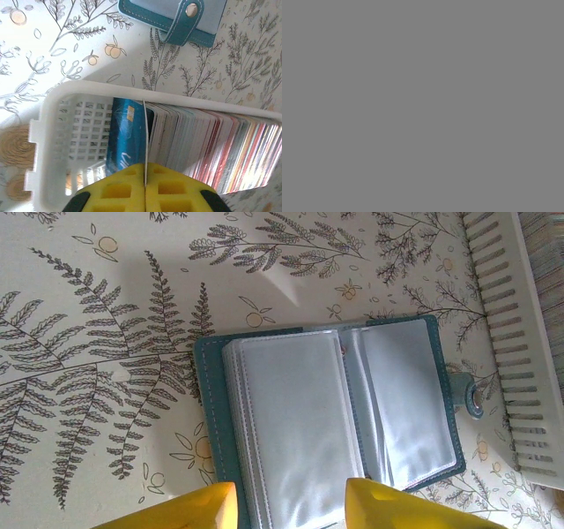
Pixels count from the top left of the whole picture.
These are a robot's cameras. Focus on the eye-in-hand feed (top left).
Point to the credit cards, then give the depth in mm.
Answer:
(212, 145), 148 mm

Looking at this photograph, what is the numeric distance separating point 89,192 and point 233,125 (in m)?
0.14

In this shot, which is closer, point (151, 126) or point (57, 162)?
point (151, 126)

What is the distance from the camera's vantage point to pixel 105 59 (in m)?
0.14

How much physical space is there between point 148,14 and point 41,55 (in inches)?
3.53

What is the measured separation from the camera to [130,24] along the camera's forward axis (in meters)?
0.14

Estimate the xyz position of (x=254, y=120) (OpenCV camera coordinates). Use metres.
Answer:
(0.113, 0.014, 0.170)

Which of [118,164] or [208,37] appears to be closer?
[118,164]

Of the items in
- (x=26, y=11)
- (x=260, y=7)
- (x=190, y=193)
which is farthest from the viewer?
(x=260, y=7)

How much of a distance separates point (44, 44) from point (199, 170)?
0.528ft

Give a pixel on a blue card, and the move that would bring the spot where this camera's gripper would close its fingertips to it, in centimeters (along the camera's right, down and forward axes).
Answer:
(125,132), offset (-1.4, -1.5, 4.0)

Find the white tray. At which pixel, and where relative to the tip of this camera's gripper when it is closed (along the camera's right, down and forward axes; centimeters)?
(66,114), offset (-6.5, -2.8, 5.1)

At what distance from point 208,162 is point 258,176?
0.10m

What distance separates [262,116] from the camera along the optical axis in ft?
0.63

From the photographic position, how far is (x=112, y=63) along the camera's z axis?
149 mm

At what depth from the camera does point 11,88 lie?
0.12 m

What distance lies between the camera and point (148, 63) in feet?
0.53

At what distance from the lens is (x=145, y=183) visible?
0.223 ft

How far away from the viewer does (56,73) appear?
0.13m

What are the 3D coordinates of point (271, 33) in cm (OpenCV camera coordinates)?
(16.6, -9.3, 21.8)
